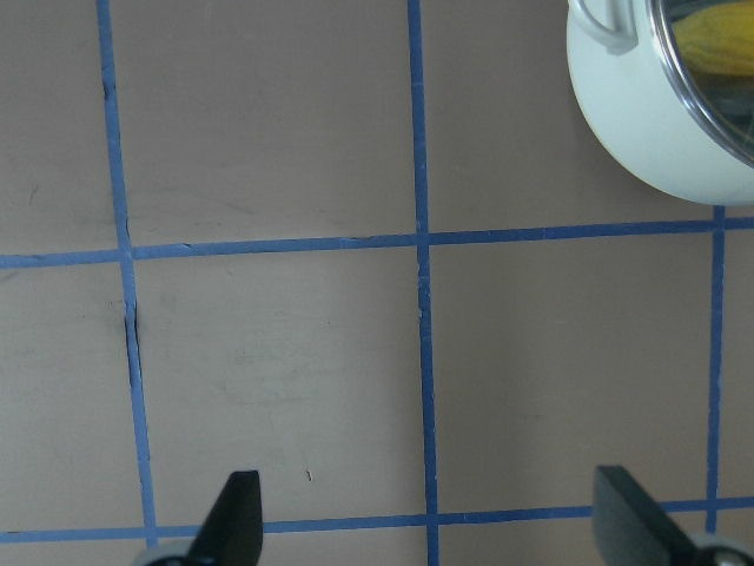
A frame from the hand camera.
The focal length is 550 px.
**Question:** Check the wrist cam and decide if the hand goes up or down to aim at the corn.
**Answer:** Move the hand up.

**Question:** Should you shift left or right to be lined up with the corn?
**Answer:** Right, I think.

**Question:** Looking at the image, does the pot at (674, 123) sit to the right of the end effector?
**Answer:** yes

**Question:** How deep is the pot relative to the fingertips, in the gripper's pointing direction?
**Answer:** Estimated 167 millimeters.

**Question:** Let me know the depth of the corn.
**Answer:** 339 millimeters from the camera.

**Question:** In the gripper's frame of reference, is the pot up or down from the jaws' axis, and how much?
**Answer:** 134 millimeters up in the wrist view.

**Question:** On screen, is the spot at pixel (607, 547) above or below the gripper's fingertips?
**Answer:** In the camera image, the spot at pixel (607, 547) is below the gripper's fingertips.

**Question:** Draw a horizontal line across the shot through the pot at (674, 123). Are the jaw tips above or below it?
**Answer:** The jaw tips appear below the pot at (674, 123) in the shot.

